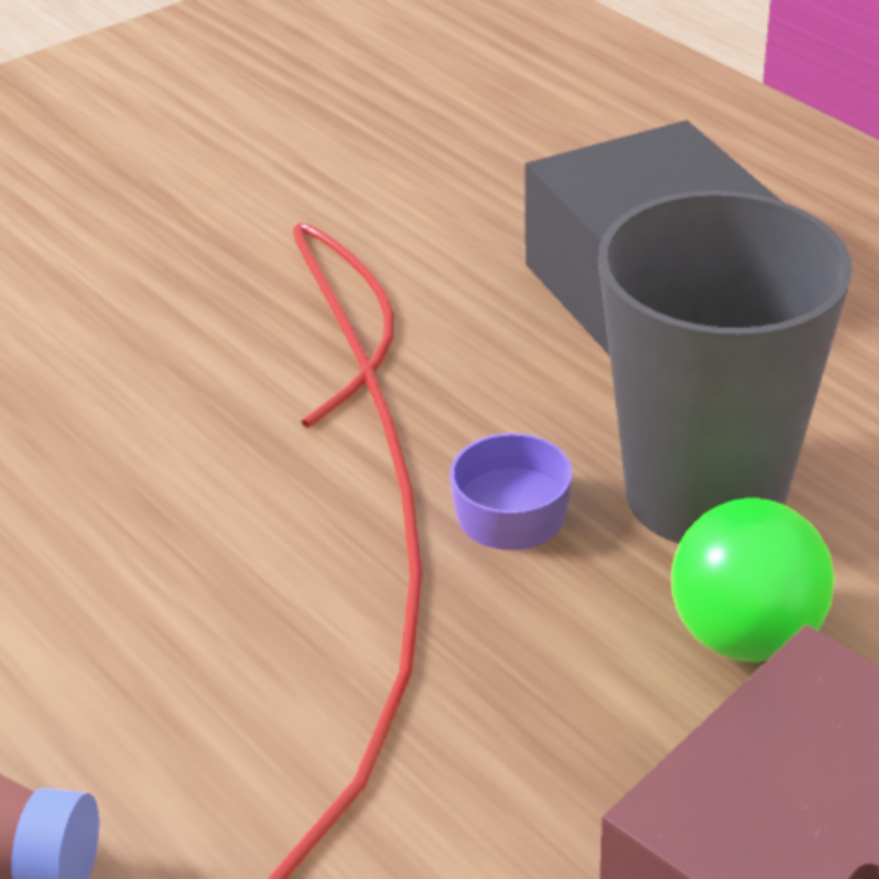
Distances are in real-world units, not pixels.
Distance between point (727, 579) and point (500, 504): 4.5 inches
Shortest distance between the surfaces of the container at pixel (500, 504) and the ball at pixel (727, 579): 2.1 inches
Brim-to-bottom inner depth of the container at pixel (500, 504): 0.6 inches
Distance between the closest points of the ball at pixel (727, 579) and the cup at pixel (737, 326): 0.5 inches
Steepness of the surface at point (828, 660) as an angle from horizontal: 0°
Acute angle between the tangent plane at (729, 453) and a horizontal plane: 83°
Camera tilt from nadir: 50°
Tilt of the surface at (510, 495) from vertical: 90°
